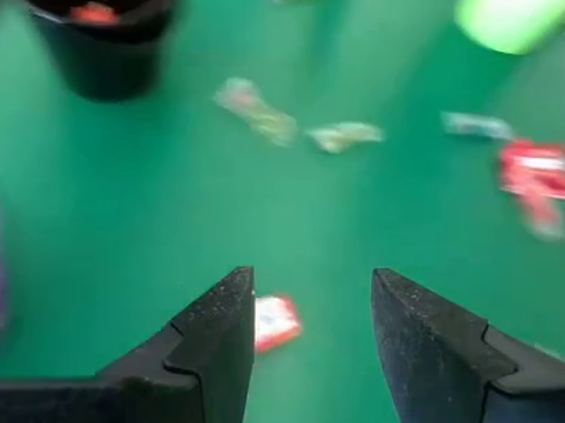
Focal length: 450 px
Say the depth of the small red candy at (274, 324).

35.9 cm.

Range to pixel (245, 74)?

48.9 cm.

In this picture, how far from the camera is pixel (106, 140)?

42.0 cm.

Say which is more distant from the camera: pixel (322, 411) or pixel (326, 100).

Pixel (326, 100).

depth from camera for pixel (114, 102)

43.7 cm.

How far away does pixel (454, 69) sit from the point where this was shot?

56.0 cm.

